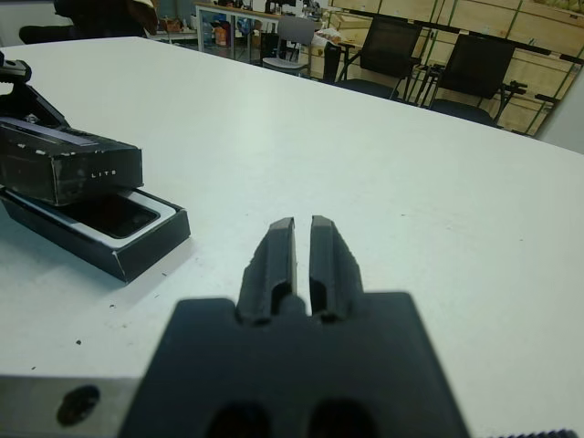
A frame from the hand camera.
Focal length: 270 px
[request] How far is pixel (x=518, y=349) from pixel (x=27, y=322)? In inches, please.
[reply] 9.8 inches
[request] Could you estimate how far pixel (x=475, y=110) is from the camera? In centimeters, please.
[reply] Looks like 197.6 centimeters.
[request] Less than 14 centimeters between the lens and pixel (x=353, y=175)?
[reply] nope
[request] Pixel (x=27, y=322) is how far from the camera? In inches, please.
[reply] That's 4.8 inches.
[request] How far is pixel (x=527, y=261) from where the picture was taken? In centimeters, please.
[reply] Maybe 20.7 centimeters.
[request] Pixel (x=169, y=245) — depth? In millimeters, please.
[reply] Looks like 163 millimeters.
